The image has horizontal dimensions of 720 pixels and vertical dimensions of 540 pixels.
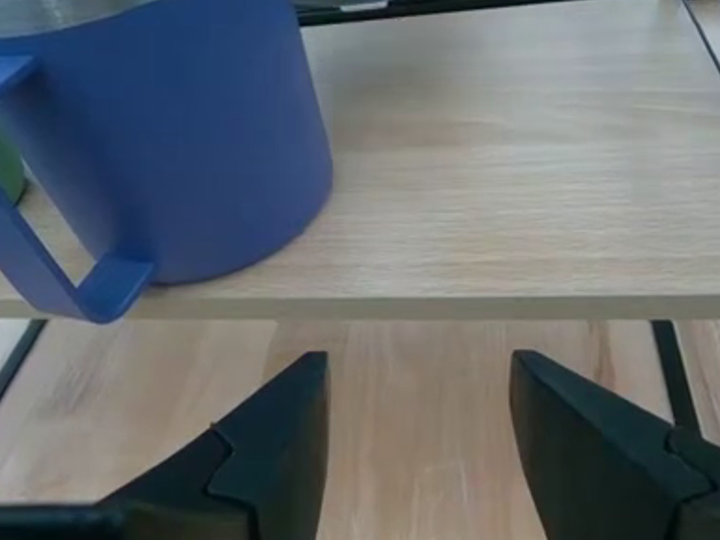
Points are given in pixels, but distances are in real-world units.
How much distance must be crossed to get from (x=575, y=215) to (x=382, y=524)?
0.574 ft

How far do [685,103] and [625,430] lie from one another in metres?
0.202

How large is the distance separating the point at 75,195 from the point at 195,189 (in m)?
0.036

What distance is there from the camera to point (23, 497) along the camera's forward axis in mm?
329

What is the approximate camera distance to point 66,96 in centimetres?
15.4

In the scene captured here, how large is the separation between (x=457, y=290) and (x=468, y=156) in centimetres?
6.7

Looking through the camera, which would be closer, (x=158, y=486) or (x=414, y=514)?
(x=158, y=486)

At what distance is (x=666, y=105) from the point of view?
0.761 ft

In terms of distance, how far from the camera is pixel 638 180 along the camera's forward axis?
0.677 ft

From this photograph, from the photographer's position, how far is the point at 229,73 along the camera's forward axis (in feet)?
0.551

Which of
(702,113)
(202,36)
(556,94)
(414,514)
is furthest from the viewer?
(414,514)

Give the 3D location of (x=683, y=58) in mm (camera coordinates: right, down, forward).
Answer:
(136, -89, 251)

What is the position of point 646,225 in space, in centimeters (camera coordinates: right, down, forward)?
(9.2, -1.4, 19.2)

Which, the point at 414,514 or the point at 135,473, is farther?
the point at 135,473

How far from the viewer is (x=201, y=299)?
0.205 meters

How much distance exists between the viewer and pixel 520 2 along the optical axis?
58.3 centimetres

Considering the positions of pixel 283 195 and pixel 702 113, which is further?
pixel 702 113

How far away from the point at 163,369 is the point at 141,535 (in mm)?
359

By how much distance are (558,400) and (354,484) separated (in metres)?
0.238

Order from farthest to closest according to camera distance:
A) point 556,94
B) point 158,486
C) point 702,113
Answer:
point 556,94, point 702,113, point 158,486

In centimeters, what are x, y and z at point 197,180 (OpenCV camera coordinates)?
(-4.8, -2.7, 18.0)

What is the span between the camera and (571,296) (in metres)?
0.180

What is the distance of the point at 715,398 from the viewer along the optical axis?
0.300m
